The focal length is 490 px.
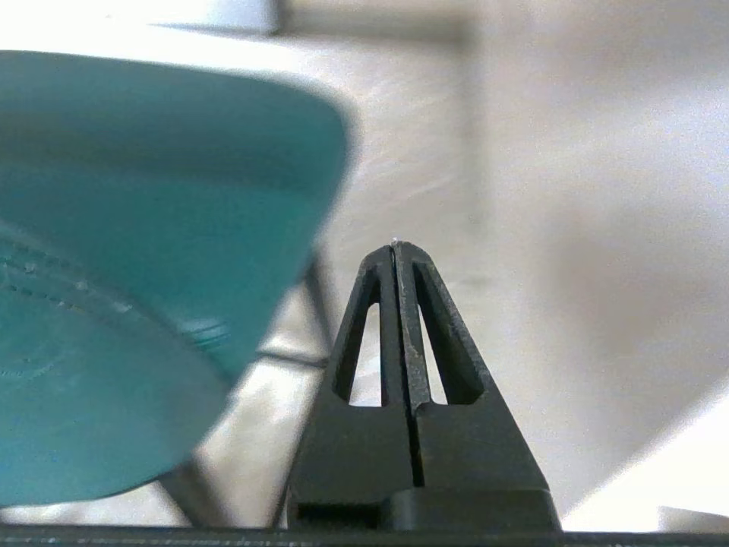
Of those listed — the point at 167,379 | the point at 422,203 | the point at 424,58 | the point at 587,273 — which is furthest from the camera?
the point at 424,58

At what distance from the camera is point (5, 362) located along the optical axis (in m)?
0.15

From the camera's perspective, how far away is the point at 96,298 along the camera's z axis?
16.3 cm

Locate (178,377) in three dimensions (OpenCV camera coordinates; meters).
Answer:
(-0.091, 0.051, 0.236)

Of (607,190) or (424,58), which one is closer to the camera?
(607,190)

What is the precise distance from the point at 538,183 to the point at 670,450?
0.46 meters

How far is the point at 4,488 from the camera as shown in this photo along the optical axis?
0.22 meters

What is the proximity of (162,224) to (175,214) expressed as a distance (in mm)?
12

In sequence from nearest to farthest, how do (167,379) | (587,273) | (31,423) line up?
(31,423) < (167,379) < (587,273)

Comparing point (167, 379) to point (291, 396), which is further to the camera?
point (291, 396)

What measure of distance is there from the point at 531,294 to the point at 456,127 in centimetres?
100.7

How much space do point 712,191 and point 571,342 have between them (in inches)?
9.35

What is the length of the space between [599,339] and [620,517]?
145mm

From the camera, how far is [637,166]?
1.333 feet

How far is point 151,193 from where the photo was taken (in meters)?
0.35

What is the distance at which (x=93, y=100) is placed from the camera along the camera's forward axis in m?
0.42

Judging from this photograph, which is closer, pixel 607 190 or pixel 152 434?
pixel 152 434

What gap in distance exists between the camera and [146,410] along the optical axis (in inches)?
8.94

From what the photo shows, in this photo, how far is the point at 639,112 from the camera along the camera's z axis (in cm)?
41.5

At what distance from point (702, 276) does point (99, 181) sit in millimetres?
412

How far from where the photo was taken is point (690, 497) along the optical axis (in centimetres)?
36.8

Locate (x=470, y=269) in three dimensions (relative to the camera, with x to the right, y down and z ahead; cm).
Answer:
(24.6, -1.0, 114.9)

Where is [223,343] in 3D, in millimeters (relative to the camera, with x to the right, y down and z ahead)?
(-84, 42, 290)
